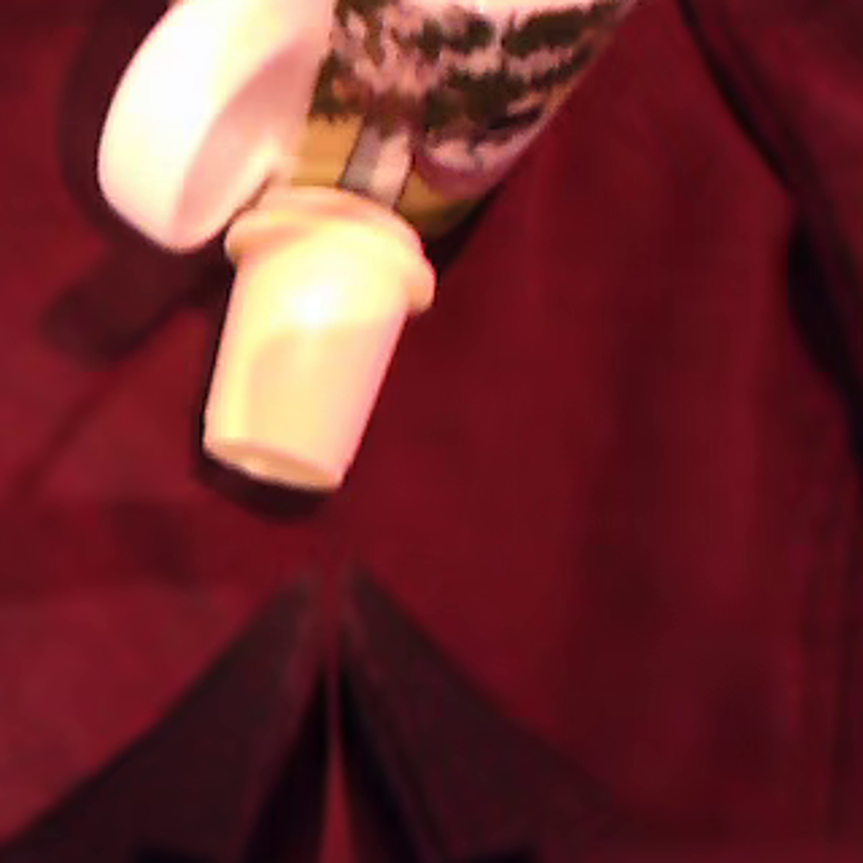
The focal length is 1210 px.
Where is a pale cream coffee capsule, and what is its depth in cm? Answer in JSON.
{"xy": [333, 273], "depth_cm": 20.0}
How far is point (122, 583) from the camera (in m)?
0.199
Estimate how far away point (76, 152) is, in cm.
23.1
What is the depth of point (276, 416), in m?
0.194
